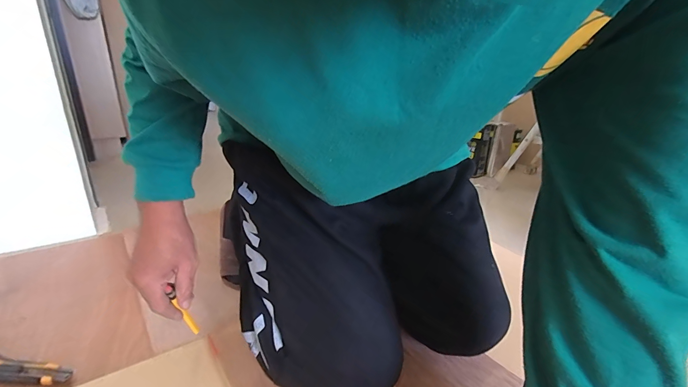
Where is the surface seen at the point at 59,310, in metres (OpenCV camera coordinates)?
(-0.516, 0.212, 0.589)

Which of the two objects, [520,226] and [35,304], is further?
[520,226]

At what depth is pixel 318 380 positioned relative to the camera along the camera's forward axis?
34.4 cm

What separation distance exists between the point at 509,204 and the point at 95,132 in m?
2.083

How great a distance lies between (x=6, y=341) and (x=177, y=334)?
279 millimetres

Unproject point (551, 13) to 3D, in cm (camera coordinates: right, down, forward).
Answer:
(11.0, -9.5, 17.2)

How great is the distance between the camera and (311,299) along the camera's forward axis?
0.358m

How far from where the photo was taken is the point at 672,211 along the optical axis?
18.9cm

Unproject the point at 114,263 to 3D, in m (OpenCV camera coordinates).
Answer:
(-0.508, 0.154, 0.718)

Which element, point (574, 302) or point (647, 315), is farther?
point (574, 302)

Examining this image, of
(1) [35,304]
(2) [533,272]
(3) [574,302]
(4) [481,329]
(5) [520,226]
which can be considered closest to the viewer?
(3) [574,302]

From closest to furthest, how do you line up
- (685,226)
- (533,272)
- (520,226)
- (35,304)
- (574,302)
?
(685,226) → (574,302) → (533,272) → (35,304) → (520,226)

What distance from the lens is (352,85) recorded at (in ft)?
0.639

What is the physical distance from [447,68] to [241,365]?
1.435 feet

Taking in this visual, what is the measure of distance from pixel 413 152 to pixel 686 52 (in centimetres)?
15.5

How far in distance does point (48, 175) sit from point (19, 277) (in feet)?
0.969

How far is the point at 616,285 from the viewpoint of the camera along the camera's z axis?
20.9 cm

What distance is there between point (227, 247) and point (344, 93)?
1.746 ft

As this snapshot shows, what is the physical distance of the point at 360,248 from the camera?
38.2 centimetres

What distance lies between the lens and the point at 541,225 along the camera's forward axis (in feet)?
0.926

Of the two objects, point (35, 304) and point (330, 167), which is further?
point (35, 304)

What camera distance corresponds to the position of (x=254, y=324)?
37.8 cm

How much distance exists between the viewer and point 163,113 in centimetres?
36.4
